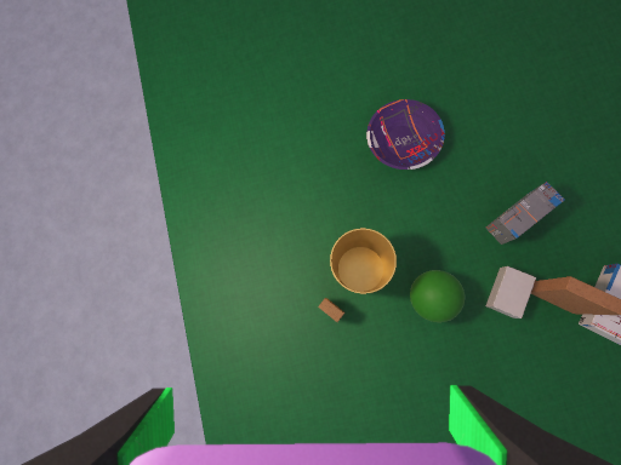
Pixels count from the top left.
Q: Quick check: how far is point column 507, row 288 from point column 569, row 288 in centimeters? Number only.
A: 7
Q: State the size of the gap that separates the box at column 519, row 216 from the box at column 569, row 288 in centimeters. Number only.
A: 6
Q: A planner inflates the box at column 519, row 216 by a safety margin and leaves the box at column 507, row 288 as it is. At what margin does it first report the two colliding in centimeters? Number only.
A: 3
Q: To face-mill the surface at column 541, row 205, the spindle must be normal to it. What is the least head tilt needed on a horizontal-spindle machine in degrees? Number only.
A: 90
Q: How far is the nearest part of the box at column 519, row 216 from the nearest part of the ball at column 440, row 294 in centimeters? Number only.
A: 9
